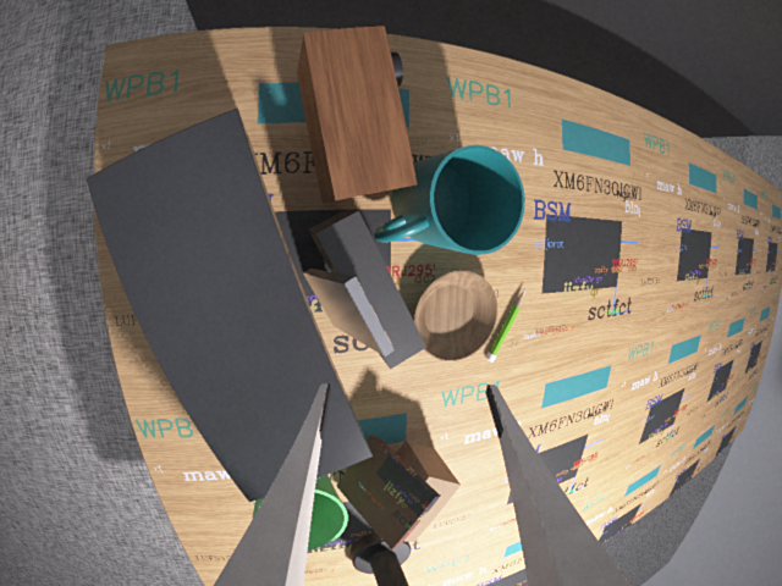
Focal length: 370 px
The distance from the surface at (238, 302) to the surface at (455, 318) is 25.4 cm.
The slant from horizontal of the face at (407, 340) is 0 deg.
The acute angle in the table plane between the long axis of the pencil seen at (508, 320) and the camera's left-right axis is 62 deg.
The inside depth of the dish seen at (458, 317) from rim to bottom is 2.2 cm.
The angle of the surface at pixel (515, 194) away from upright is 1 deg.
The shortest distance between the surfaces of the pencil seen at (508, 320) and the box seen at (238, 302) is 17.1 cm.
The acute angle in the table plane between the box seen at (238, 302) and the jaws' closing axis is 71 deg.
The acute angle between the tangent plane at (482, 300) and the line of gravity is 41 deg.
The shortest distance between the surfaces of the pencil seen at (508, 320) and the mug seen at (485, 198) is 11.1 cm.
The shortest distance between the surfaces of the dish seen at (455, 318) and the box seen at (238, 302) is 8.7 cm.
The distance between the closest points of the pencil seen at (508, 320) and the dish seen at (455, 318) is 2.9 cm.
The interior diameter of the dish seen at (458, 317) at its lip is 9.6 cm.
